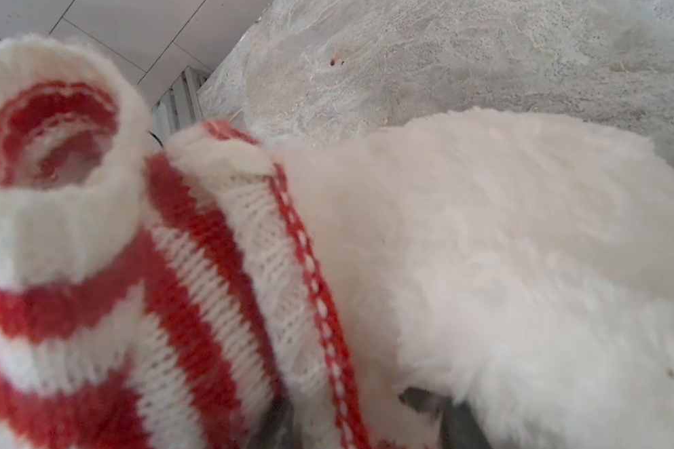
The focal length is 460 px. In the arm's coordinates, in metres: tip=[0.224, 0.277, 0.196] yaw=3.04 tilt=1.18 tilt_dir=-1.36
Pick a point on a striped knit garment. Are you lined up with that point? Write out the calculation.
Striped knit garment: pixel (60, 361)
Going straight down, the gripper lands at: (351, 427)
Gap right in the image ≈ -0.009 m
Gap up in the image ≈ 0.003 m
Image right, in the arm's axes = (cos(yaw), sin(yaw)) = (cos(3.04), sin(3.04)) = (-0.995, 0.101)
Image up, in the arm's axes = (-sin(yaw), cos(yaw)) = (-0.101, -0.995)
Move = gap right · image right + gap up · image up = -0.009 · (-0.995, 0.101) + 0.003 · (-0.101, -0.995) = (0.009, -0.004) m
Target = tip + move = (0.224, 0.277) + (0.009, -0.004) = (0.233, 0.273) m
Distance to move = √(0.009² + (-0.004)²) = 0.010 m
Lined up (within 0.02 m)? 0.010 < 0.02, so yes
